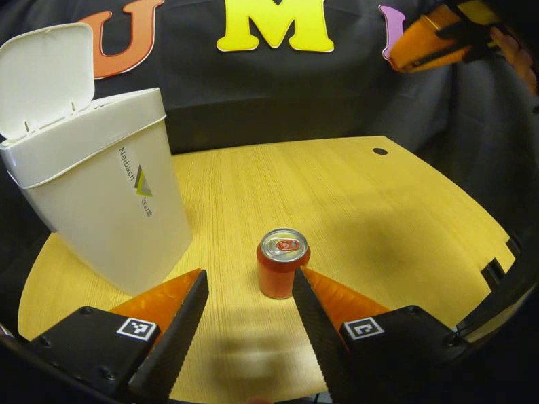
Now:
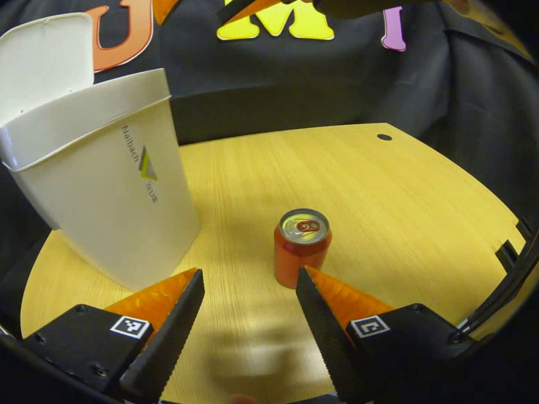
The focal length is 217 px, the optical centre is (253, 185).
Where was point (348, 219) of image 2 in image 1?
[334, 234]
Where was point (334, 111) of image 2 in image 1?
[331, 123]
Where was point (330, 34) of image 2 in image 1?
[330, 47]
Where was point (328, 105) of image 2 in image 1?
[325, 118]
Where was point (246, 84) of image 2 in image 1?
[244, 96]
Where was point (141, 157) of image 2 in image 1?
[137, 176]
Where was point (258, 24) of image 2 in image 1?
[258, 35]
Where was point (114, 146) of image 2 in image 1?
[112, 166]
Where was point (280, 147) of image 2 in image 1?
[275, 159]
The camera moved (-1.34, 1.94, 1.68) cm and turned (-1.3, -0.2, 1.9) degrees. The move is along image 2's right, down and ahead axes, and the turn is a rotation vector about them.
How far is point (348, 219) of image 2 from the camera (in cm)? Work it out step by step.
In image 1: (334, 234)
Lens distortion: too large to triangulate
Estimated depth ≈ 33.1 cm
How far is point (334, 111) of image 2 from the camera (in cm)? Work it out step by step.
In image 1: (331, 123)
Lens distortion: too large to triangulate
Estimated depth ≈ 63.4 cm
